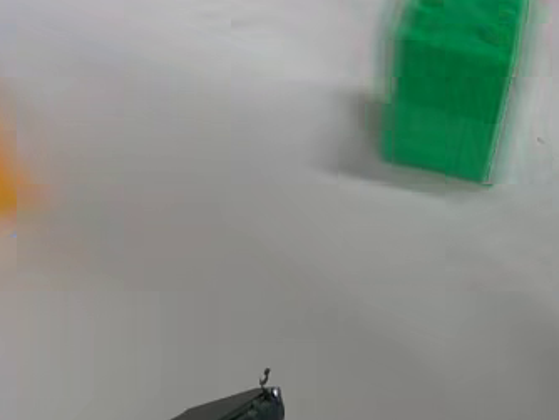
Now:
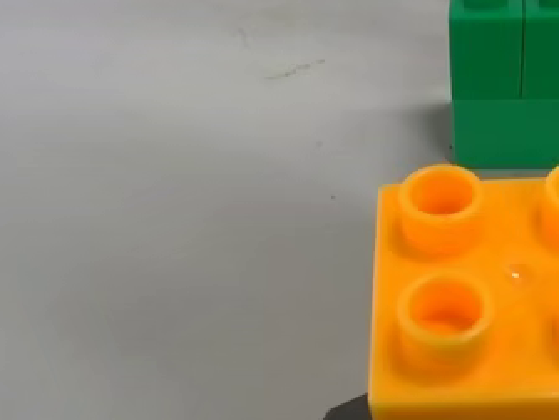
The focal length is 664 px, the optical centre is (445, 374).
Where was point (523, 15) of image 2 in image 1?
[447, 49]
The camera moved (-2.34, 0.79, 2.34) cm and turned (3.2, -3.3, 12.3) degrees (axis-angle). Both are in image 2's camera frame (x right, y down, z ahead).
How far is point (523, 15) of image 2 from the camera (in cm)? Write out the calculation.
In image 1: (447, 49)
Lens distortion: small
Without the rotation = (447, 49) rotated by (-3.2, 3.3, -12.3) degrees = (421, 97)
Shift in x = 421 − 523 = -102 px
Pixels from centre = 421 − 445 = -24 px
Depth = (focal length × move right − pixels from centre × move ahead) / shift = (664 × (-2.34) − (-24) × 2.34) / (-102) = (-1553.76 − (-56.16)) / (-102) = -1497.6 / (-102) = 14.7 cm
